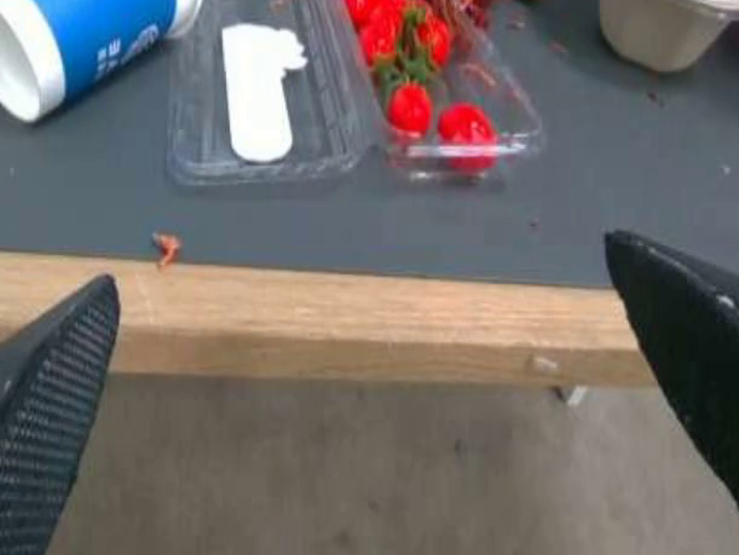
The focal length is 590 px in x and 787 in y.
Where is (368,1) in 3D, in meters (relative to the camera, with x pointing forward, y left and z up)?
(0.426, 0.002, 0.151)

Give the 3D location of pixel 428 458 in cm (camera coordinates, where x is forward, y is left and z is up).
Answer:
(111.8, -10.4, -24.8)

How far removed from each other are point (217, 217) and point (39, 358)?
0.666ft

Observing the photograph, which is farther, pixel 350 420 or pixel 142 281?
pixel 350 420

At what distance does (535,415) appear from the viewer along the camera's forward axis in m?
1.265

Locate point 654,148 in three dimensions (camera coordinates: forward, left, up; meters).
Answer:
(0.416, -0.191, 0.066)

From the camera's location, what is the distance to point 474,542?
1.047m

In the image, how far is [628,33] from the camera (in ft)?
1.584

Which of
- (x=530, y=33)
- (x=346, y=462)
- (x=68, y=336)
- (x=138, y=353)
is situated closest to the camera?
(x=68, y=336)

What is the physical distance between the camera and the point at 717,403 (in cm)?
9.6

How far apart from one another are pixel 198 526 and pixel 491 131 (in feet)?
2.459

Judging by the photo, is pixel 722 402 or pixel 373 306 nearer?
pixel 722 402

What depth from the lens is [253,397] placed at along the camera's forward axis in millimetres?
1099

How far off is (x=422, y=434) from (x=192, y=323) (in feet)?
3.097

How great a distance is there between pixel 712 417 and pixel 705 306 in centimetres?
1.3

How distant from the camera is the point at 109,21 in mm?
298

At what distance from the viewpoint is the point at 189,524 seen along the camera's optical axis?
2.985 ft

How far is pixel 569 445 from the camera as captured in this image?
1.247 meters

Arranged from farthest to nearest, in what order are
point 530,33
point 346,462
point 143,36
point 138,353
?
point 346,462 > point 530,33 > point 143,36 > point 138,353

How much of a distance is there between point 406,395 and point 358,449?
0.507 feet

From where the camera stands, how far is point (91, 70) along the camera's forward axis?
30.3 cm

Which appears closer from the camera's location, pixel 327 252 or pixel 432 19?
pixel 327 252

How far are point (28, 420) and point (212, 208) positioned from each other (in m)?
0.211
